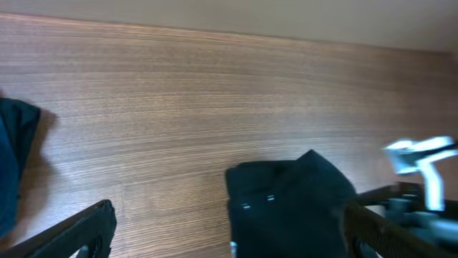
[request] Find: distance between gripper tips and the dark cloth at (290, 194). In m, please.
[reply] 0.328 metres
